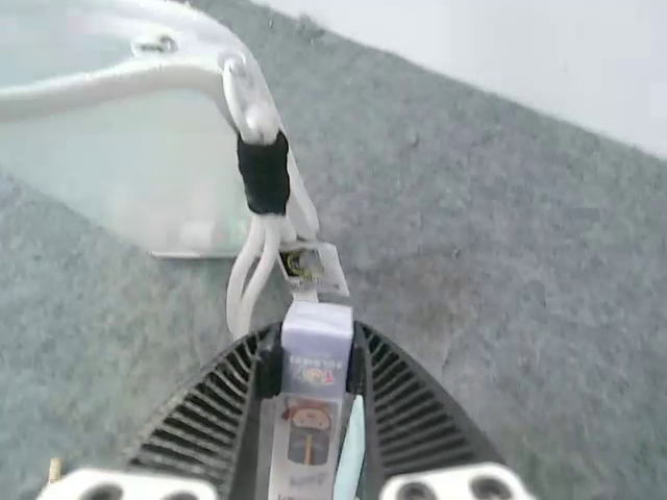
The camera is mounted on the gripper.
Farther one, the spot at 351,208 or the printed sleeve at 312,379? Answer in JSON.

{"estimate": "spot at 351,208"}

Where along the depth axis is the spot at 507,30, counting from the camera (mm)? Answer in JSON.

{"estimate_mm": 375}

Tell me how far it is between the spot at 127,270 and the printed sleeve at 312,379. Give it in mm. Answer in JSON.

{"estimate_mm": 252}

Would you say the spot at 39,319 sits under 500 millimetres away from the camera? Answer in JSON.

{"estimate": true}

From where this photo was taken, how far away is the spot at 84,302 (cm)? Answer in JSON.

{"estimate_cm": 31.6}

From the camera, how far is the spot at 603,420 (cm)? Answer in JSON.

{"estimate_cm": 25.9}

